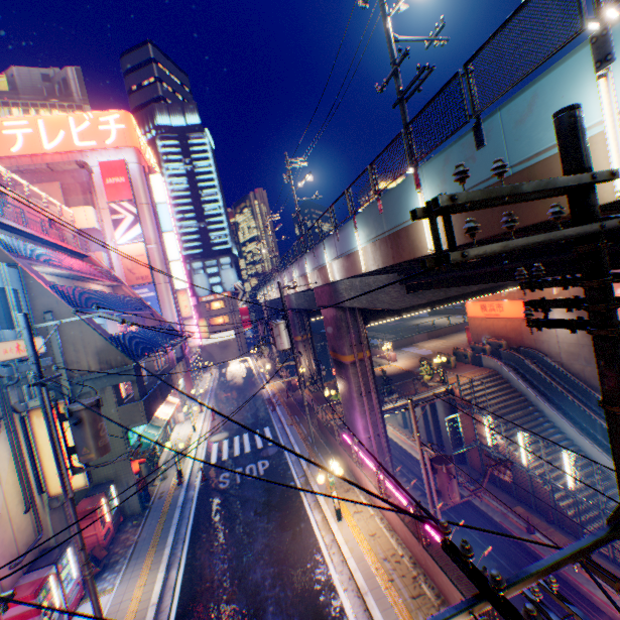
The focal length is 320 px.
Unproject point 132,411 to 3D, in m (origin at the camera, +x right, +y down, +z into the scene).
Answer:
(-8.84, 5.08, 16.23)

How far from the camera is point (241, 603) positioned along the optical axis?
10.3 m

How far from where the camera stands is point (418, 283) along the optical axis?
1687 cm

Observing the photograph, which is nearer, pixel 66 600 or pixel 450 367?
pixel 66 600

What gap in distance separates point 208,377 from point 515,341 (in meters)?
39.1

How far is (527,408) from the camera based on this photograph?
21714mm

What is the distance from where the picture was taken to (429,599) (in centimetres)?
889

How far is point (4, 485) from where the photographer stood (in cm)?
1047

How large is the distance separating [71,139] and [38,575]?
3933 cm

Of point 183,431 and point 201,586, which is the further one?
point 183,431

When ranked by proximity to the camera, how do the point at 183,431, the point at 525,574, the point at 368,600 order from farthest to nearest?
1. the point at 183,431
2. the point at 368,600
3. the point at 525,574

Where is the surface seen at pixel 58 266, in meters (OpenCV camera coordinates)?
(-15.23, -2.64, 19.73)

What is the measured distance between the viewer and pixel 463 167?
94.2 inches

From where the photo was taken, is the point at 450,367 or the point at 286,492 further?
the point at 450,367

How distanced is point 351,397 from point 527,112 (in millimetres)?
15394

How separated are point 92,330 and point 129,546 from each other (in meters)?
9.73

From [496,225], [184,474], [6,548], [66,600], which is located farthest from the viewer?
[184,474]

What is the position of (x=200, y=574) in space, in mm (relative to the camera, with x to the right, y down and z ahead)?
(-3966, 9574, 11808)

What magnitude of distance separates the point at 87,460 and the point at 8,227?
18.9m

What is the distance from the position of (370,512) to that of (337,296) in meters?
9.89

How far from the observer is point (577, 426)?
1980 centimetres

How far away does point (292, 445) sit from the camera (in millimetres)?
20140

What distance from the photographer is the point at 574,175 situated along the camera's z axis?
2647mm
